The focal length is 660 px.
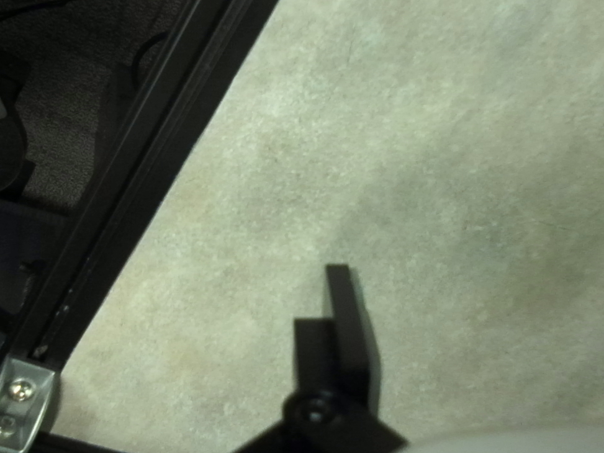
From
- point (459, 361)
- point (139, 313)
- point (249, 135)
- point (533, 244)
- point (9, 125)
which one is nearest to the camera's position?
point (249, 135)

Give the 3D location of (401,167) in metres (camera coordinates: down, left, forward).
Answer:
(-0.019, -0.033, 0.226)

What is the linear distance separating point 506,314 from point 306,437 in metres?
0.191

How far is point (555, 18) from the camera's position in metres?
0.213

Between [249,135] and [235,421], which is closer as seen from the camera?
[249,135]

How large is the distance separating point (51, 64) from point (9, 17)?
0.292ft

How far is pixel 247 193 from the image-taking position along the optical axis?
8.55 inches

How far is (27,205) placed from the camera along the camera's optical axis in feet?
3.735

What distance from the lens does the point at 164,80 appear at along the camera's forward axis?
19.6 cm

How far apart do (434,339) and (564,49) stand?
4.64 inches

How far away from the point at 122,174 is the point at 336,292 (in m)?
0.102

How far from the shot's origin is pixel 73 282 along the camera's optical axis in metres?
0.222

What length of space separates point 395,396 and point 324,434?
0.189m

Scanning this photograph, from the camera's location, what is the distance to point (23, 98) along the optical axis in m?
1.045

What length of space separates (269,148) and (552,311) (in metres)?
0.144

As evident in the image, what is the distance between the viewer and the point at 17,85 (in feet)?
3.385

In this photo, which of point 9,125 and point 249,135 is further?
point 9,125

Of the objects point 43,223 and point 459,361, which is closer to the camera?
point 459,361

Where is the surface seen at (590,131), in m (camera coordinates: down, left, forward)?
(-0.032, -0.099, 0.236)

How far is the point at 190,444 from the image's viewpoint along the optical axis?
0.268m

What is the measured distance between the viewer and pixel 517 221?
0.815 feet

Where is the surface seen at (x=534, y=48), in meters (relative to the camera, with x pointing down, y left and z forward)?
(-0.056, -0.073, 0.216)

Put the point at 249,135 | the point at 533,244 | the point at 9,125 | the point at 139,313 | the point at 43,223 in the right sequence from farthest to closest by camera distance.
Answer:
the point at 43,223 → the point at 9,125 → the point at 533,244 → the point at 139,313 → the point at 249,135
